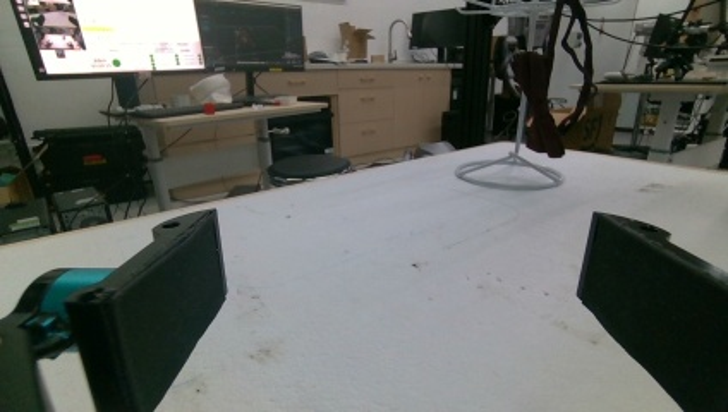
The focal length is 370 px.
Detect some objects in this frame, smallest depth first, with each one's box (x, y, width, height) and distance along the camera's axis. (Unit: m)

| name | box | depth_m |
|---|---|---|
| white desk | [0, 144, 728, 268] | 0.254 |
| black storage box | [0, 199, 55, 46] | 1.204 |
| computer monitor | [10, 0, 194, 81] | 1.286 |
| black round stool | [268, 154, 82, 33] | 1.362 |
| white desk | [598, 81, 130, 84] | 1.639 |
| white desk | [134, 101, 192, 108] | 1.720 |
| computer monitor | [196, 0, 110, 72] | 1.772 |
| cardboard box | [0, 167, 34, 41] | 1.891 |
| cardboard box | [551, 93, 71, 60] | 2.201 |
| black storage box | [33, 125, 113, 78] | 2.243 |
| wooden drawer cabinet | [256, 70, 81, 26] | 2.770 |
| wooden drawer cabinet | [338, 70, 57, 19] | 2.919 |
| wooden drawer cabinet | [338, 89, 57, 35] | 3.009 |
| wooden drawer cabinet | [340, 118, 55, 40] | 3.109 |
| cardboard box | [340, 22, 34, 38] | 3.116 |
| computer monitor | [410, 9, 57, 53] | 3.335 |

